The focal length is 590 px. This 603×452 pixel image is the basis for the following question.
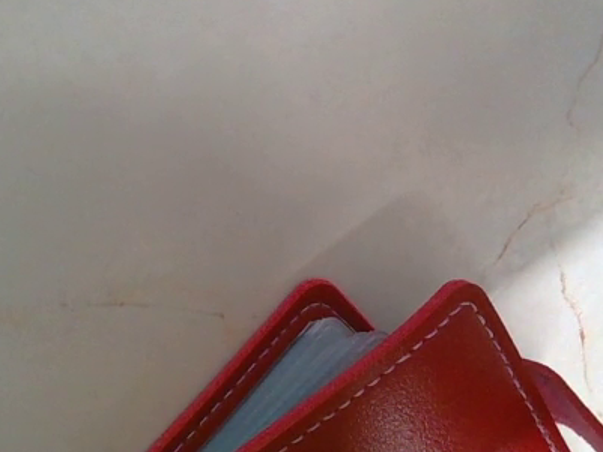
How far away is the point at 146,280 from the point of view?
0.093 metres

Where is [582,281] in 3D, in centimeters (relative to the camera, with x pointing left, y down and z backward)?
(-6.5, 1.3, -13.8)

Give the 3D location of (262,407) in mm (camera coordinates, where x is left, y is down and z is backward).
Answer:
(7, 31, -97)

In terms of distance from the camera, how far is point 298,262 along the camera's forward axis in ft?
0.344

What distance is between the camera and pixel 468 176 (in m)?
0.120

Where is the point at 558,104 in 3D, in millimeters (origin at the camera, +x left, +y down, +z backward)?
(-54, -25, -128)

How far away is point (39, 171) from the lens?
0.085 meters

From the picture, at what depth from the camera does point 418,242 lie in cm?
11.6

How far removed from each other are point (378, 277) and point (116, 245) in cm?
4.9

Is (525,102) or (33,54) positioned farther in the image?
(525,102)

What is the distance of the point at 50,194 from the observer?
8.6 cm

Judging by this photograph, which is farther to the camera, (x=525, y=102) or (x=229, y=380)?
(x=525, y=102)

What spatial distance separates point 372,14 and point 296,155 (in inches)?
1.11

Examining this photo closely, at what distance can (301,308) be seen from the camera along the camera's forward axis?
104 mm

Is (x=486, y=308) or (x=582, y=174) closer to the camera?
(x=486, y=308)

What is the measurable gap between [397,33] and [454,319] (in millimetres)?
52

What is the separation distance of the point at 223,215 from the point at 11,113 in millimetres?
35

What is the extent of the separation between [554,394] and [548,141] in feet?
0.173

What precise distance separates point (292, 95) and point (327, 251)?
28 mm

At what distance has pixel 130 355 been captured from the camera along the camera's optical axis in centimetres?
9.3

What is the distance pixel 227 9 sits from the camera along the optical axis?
9.5 cm
